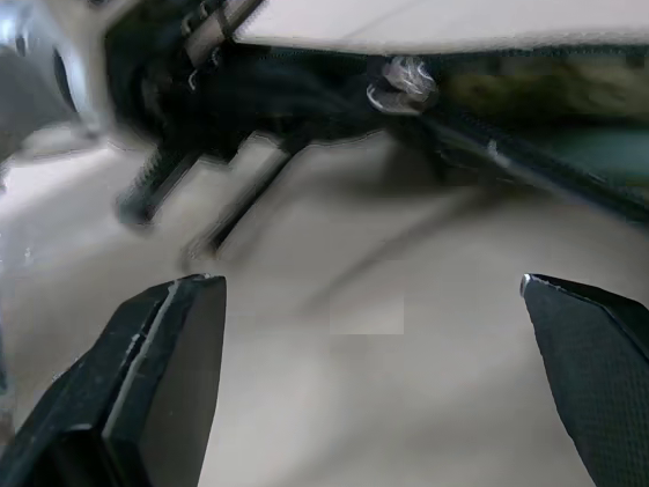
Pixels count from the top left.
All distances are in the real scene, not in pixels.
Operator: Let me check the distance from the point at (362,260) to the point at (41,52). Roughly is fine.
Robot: 14 cm
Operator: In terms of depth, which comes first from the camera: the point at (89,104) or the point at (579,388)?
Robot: the point at (579,388)
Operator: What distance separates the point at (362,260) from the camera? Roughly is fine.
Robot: 18 cm
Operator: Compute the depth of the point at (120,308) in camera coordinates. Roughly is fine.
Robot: 8 cm
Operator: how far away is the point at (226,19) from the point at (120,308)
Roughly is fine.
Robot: 13 cm
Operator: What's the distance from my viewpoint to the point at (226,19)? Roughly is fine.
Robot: 16 cm
